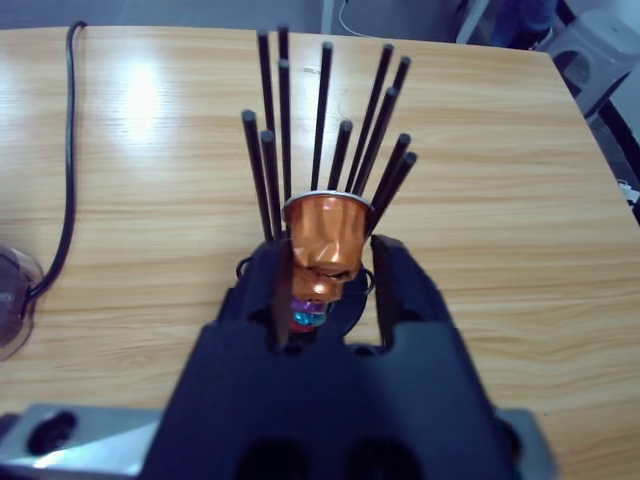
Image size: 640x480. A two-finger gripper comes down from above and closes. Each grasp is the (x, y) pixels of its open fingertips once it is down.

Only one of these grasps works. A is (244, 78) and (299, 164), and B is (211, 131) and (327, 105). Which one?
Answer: A

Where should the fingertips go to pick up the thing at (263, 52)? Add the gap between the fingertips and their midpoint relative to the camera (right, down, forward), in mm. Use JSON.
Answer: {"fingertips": [[259, 89], [285, 148]], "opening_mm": 38, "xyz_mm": [-26, -64, 139]}

